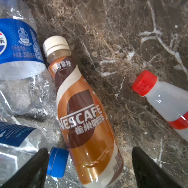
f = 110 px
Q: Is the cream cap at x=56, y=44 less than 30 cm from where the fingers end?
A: yes
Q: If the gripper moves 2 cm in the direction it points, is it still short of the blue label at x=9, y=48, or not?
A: yes
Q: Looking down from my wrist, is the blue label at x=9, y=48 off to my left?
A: yes
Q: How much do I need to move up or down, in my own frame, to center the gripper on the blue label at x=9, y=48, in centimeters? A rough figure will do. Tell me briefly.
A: 8 cm up in the wrist view.
